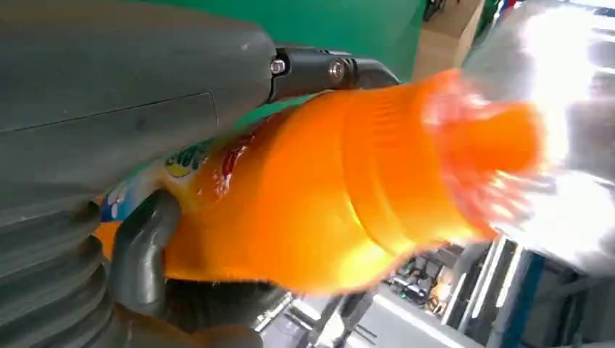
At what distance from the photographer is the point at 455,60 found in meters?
0.863

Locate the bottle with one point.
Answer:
[327,211]
